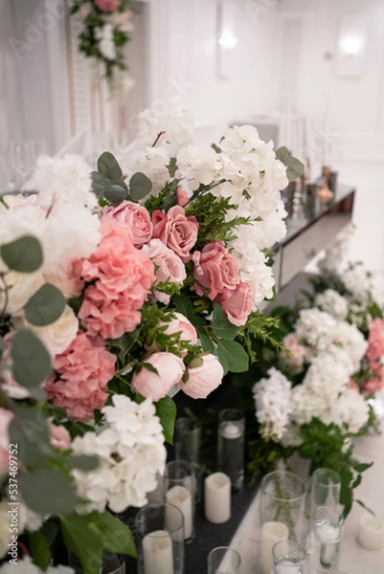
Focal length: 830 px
> What does the pink hydrangea at column 114, row 283 measure lengthwise, in m?
0.14 metres
> Measure the glass candle holder at column 181, row 492 for me, longest side. (Unit: m)
0.17 metres
> For a 0.03 metres opening, is the glass candle holder at column 181, row 492 narrow enough? (yes/no)
no
> Give the depth of the pink hydrangea at column 114, row 283 relative to the camera. (Unit: m)
0.98 metres
> Measure longest side of the white pillar candle at column 184, row 506. (Unit: m)
0.11 metres
> From this vantage point, how far off is the glass candle holder at column 181, row 492, in m?
1.76 metres
